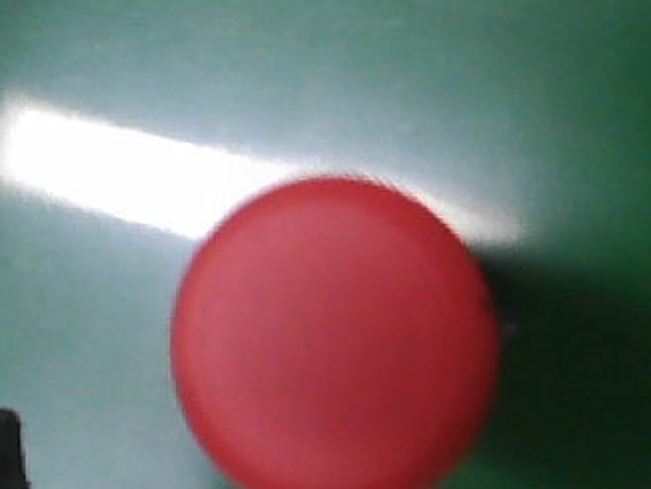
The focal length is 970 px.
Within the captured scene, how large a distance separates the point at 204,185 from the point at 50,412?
53mm

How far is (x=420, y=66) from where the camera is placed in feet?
0.60

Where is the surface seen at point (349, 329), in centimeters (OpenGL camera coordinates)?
(0.3, -1.0, -11.2)

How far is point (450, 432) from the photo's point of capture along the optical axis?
0.363ft

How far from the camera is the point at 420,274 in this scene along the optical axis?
0.11m

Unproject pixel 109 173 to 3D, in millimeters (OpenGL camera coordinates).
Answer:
(-42, 14, -190)

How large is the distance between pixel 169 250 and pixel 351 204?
0.268ft

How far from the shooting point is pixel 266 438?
0.367ft

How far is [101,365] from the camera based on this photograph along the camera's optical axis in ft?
0.62

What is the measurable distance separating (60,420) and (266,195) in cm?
9.3

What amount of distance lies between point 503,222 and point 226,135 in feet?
0.18

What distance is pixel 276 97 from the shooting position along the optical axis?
7.34 inches

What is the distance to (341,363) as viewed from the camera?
111mm

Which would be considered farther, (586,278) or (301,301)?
(586,278)

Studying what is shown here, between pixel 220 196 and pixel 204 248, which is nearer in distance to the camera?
pixel 204 248

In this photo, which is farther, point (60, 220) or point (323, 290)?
point (60, 220)

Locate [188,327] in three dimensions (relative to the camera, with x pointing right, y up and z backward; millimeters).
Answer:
(-16, -10, -115)

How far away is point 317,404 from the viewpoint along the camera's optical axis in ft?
0.36

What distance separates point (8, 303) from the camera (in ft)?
0.63

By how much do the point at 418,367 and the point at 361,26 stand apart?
9.3cm

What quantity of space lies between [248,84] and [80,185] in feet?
0.13
